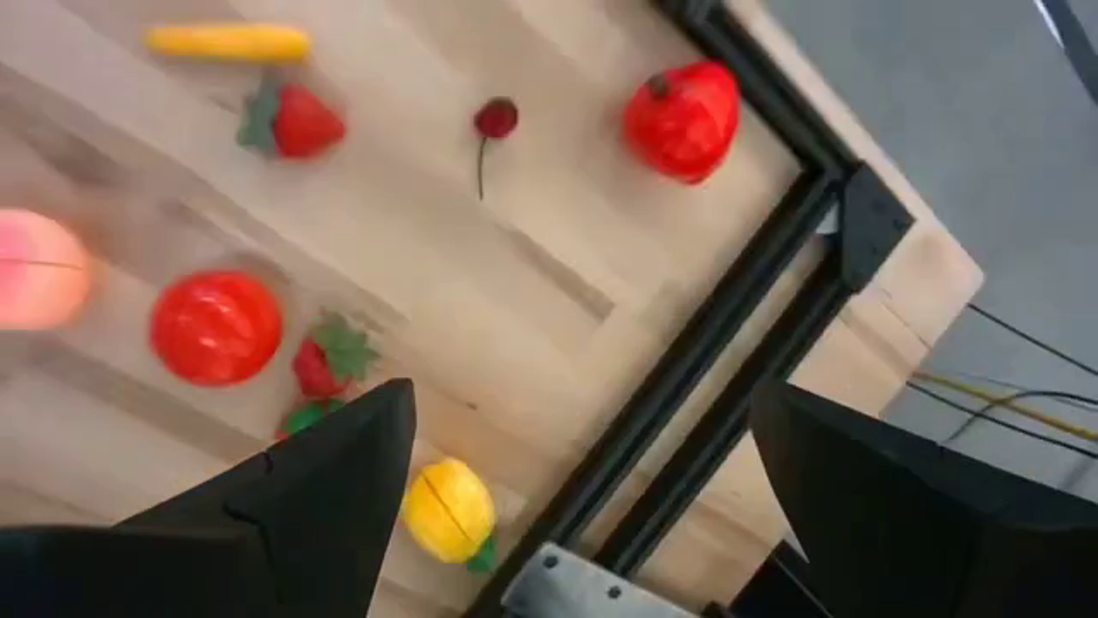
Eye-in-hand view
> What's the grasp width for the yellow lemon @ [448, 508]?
5.1 cm.
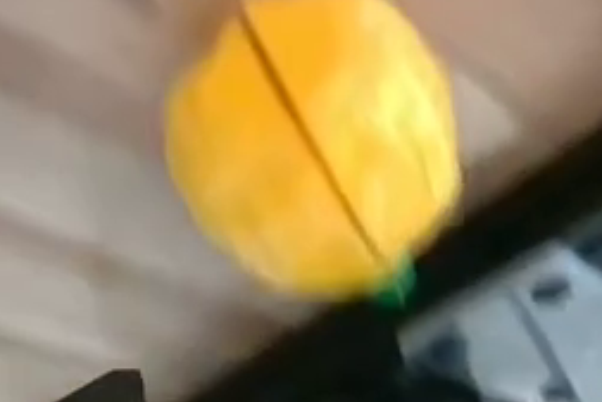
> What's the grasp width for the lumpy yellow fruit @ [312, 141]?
4.6 cm.
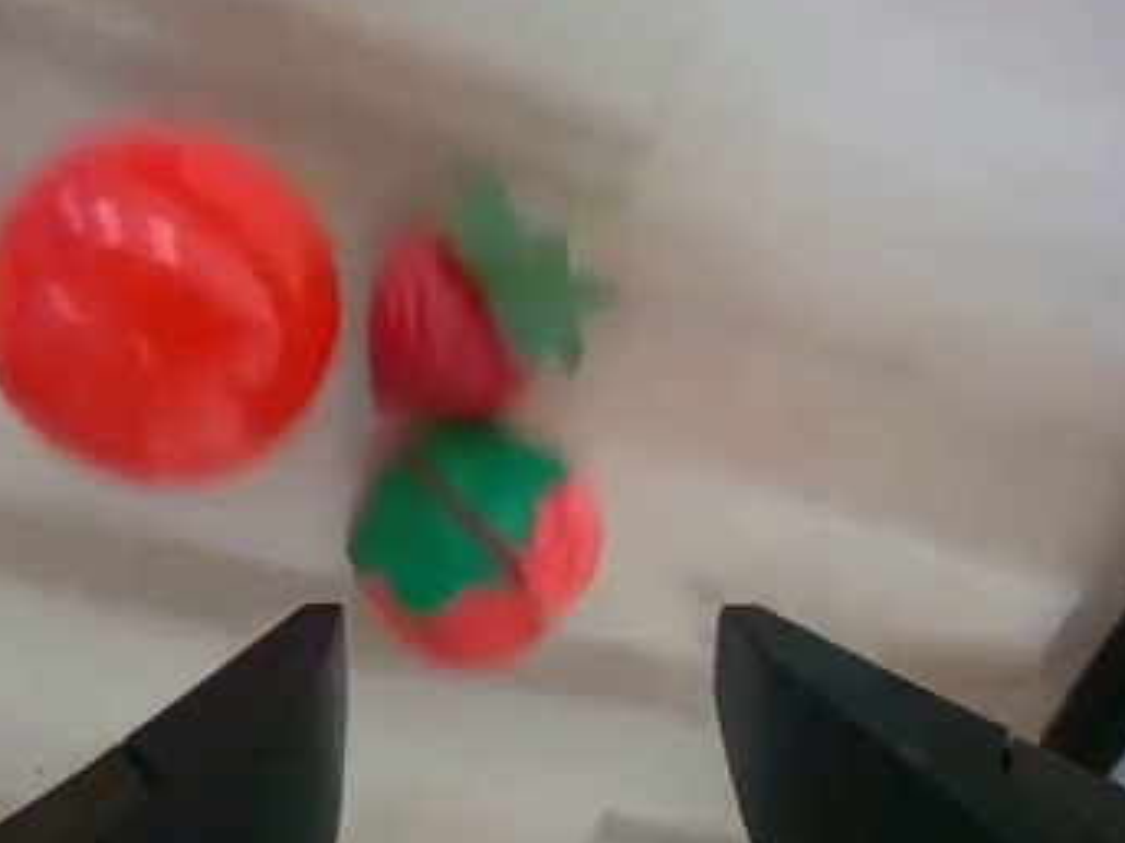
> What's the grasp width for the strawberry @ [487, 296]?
4.4 cm.
